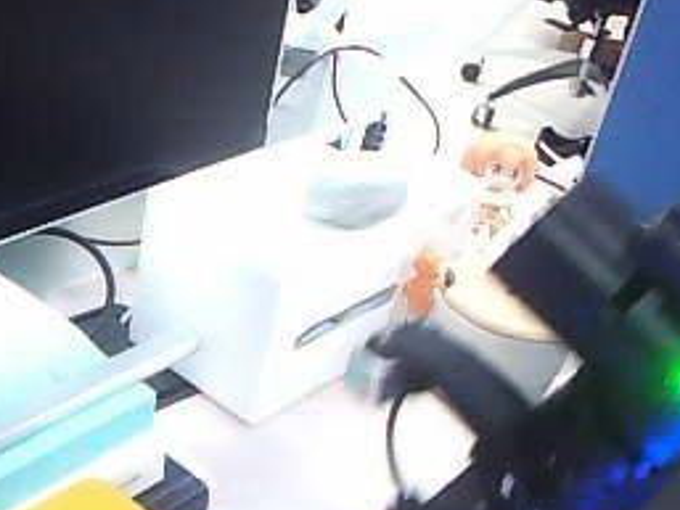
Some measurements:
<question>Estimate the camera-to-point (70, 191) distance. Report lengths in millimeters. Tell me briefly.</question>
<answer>Point (70, 191) sits about 603mm away.</answer>
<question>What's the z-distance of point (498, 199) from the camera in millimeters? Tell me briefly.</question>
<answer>Roughly 967mm from the viewpoint.</answer>
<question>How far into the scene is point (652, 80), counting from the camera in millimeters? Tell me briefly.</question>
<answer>Roughly 2837mm from the viewpoint.</answer>
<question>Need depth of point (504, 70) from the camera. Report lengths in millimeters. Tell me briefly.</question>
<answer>Around 3553mm.</answer>
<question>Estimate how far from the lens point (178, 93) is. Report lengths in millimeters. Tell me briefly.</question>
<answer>About 642mm from the camera.</answer>
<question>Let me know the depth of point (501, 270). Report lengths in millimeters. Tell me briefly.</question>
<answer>It's roughly 502mm from the lens.</answer>
